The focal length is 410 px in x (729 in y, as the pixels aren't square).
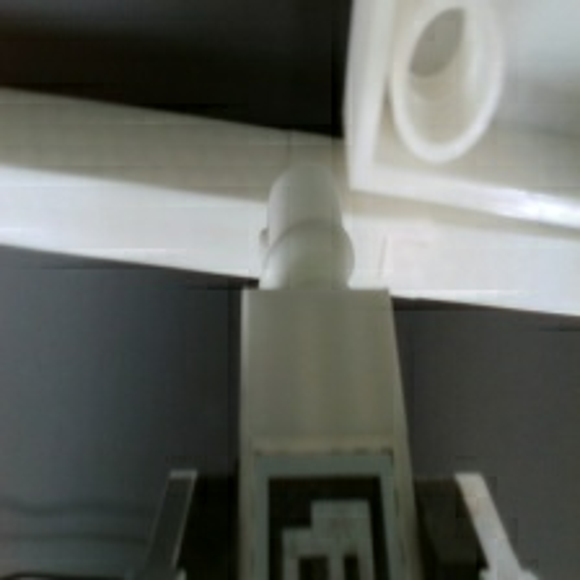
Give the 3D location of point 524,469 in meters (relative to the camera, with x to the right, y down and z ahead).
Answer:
(0.141, 0.063, 0.251)

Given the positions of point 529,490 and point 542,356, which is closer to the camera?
point 542,356

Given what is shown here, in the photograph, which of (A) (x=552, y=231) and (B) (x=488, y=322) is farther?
(B) (x=488, y=322)

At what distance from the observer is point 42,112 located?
15.6 centimetres

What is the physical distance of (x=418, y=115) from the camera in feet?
0.451

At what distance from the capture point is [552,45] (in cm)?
14.8

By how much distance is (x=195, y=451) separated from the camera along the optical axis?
0.826 feet

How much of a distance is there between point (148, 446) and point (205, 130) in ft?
0.449

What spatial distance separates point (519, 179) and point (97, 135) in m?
0.153

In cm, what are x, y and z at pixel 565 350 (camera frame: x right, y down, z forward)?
(14.1, 1.9, 21.3)

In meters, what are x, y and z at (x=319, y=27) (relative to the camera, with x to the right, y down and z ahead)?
(0.009, -0.054, 0.152)

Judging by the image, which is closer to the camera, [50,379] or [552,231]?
[552,231]

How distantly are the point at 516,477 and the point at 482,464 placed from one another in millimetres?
24

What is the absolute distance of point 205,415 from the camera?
0.783 feet

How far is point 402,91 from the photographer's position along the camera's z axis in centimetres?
12.8

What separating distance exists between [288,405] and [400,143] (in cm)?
8.4

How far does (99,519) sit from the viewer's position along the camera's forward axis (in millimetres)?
280

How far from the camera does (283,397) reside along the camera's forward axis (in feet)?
0.247

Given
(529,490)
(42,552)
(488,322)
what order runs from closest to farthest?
(488,322) → (529,490) → (42,552)

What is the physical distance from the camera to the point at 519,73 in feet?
0.498

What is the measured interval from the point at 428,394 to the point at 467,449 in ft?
0.129

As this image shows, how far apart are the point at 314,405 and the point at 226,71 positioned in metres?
0.107

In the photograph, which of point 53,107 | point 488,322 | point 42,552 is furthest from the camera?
point 42,552
